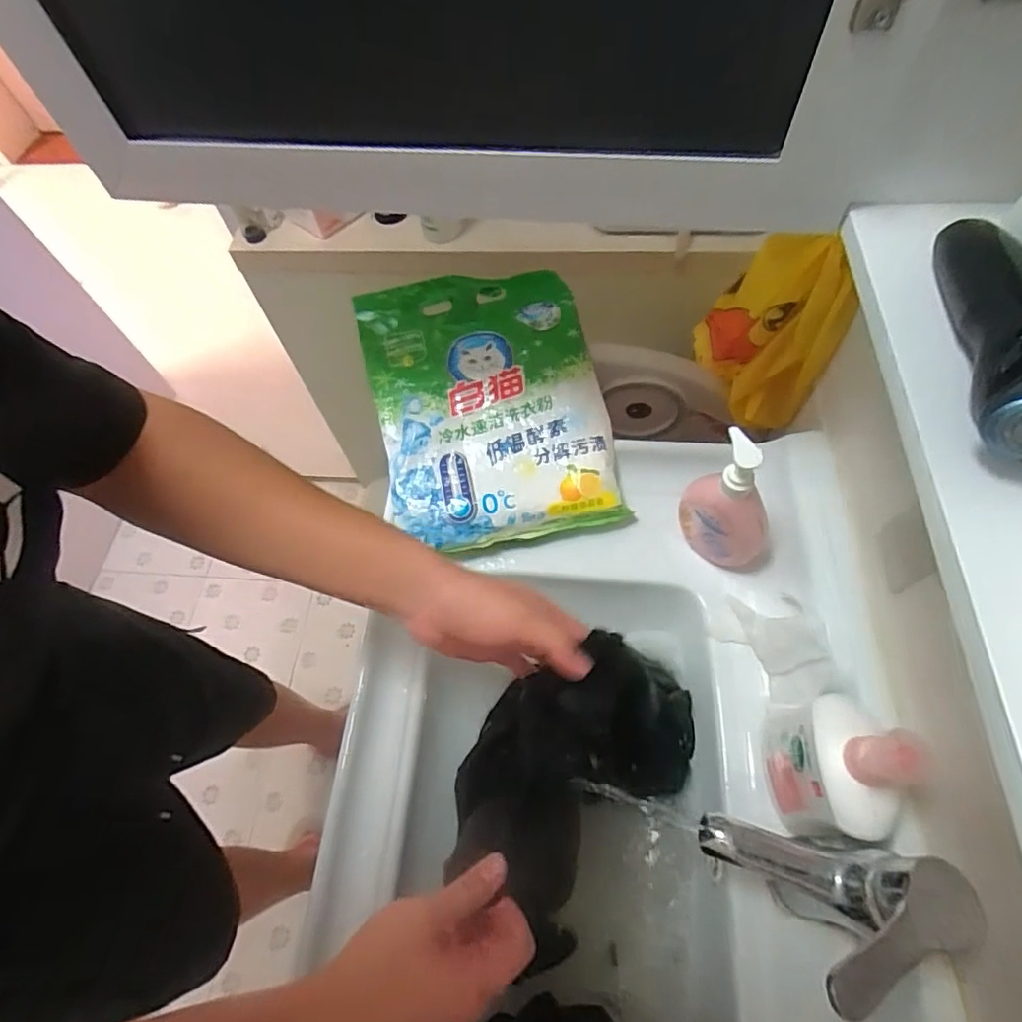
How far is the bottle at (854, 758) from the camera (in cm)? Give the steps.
Edges: (765, 768), (926, 768)
Actual span ≈ 12.4 cm
Span in pixels = 926 − 765 = 161 px
Focal length ≈ 580 px
Depth = focal length × actual span ÷ span in pixels = 580 × 12.4 ÷ 161 = 44.7 cm
